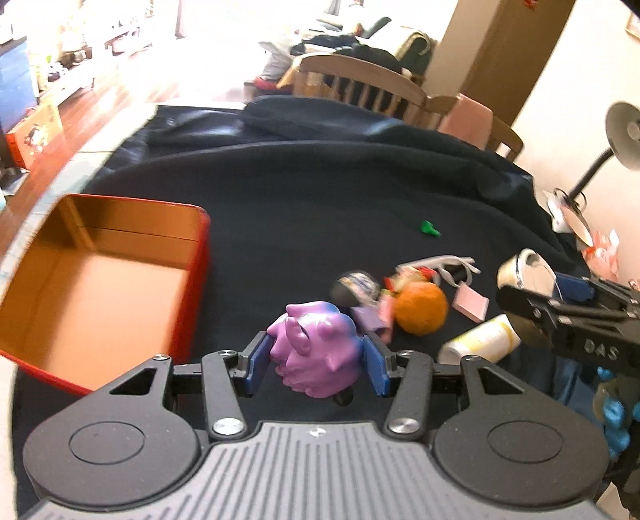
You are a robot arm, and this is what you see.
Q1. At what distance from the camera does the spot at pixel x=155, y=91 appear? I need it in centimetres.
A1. 203.1 centimetres

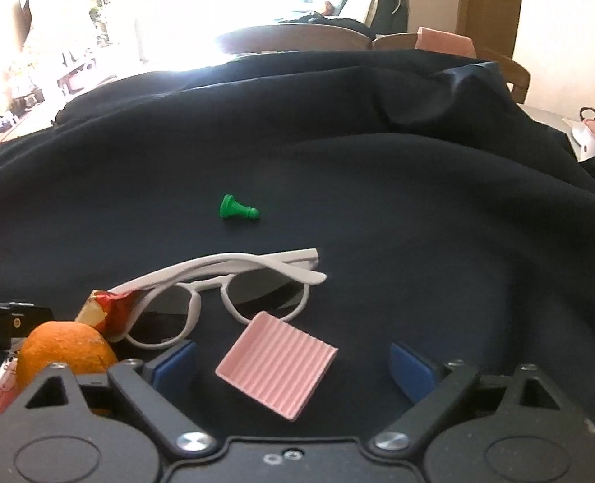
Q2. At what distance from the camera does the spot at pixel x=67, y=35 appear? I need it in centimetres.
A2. 244.7 centimetres

